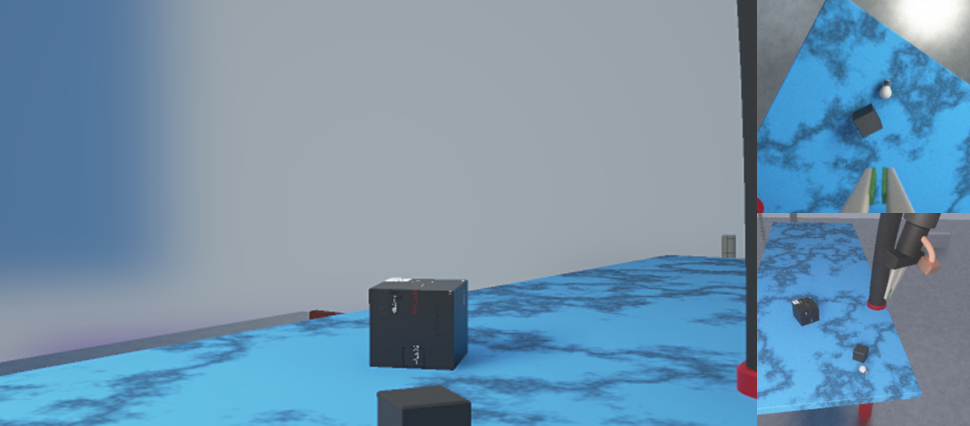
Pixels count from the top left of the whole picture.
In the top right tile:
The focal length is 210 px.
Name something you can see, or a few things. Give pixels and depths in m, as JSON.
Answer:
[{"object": "block", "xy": [867, 120], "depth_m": 0.403}, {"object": "bulb", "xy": [885, 89], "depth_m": 0.406}]

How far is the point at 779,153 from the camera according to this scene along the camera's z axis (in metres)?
0.469

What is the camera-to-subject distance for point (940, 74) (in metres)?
0.419

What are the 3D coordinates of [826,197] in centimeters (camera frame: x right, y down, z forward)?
(-8.3, 21.5, 51.6)

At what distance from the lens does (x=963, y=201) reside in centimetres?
54.3

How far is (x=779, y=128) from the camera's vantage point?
1.474 ft

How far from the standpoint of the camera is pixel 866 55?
15.85 inches

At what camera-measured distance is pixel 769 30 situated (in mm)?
1172

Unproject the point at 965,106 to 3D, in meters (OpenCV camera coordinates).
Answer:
(0.228, 0.000, 0.445)

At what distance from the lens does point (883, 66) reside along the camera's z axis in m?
0.411

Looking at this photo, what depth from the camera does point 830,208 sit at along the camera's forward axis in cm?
52.8
